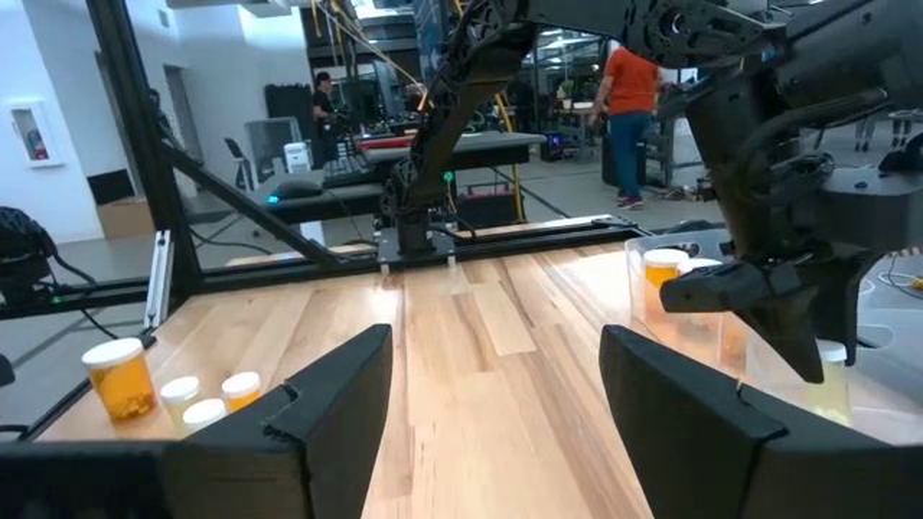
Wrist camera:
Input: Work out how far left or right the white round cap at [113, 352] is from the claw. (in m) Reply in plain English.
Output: About 0.322 m left.
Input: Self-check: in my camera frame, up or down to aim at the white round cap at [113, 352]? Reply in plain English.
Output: The answer is down.
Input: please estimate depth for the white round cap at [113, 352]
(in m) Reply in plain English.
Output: Maybe 0.412 m.
